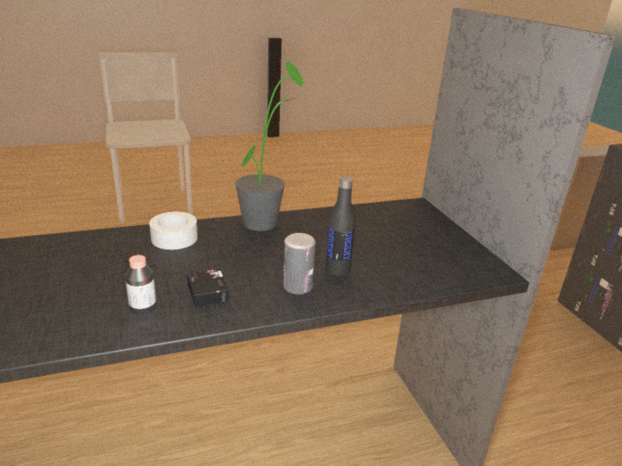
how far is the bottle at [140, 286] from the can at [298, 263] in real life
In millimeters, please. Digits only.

321

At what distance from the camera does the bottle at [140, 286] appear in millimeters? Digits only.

1015

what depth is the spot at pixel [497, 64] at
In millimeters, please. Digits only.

1257

